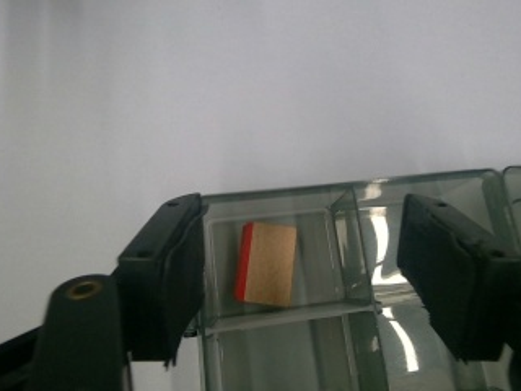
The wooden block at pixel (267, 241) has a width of one inch.
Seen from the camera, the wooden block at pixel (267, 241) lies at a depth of six inches.
